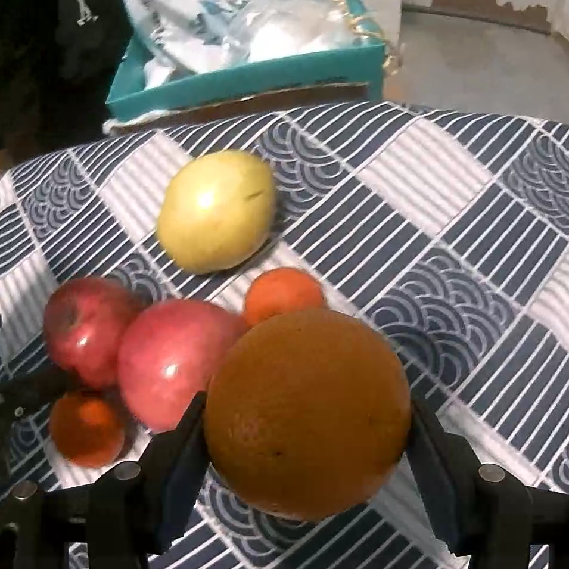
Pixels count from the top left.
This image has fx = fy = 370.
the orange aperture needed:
0.056 m.
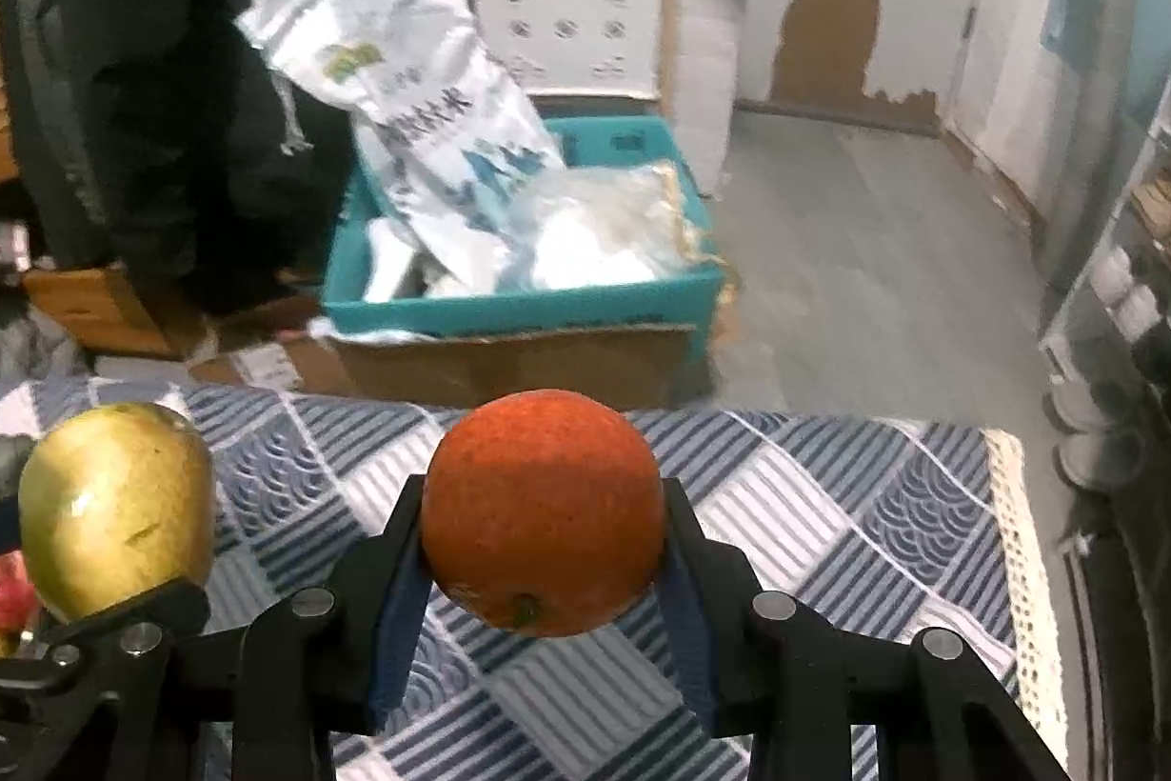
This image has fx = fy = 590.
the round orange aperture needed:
0.041 m.
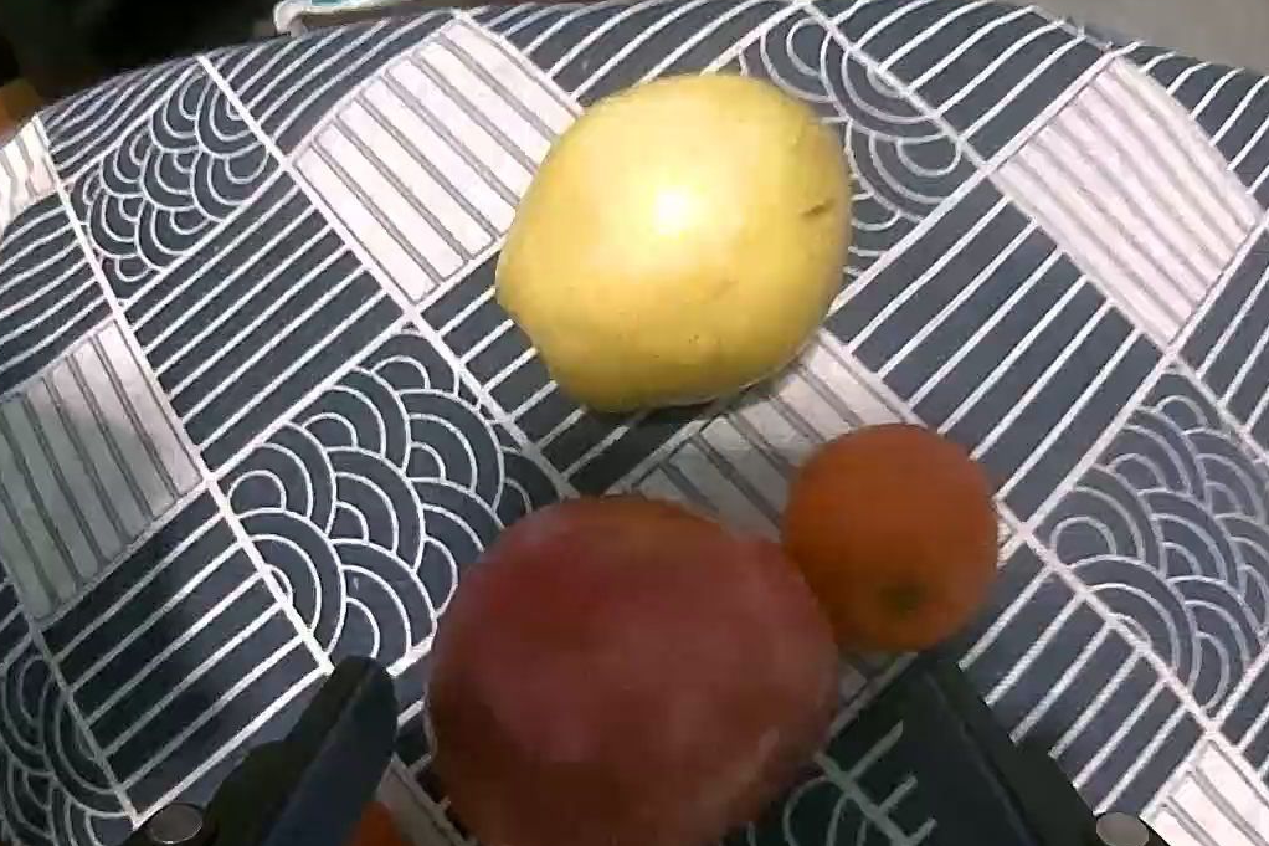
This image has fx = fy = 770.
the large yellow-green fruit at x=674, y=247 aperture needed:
0.073 m.
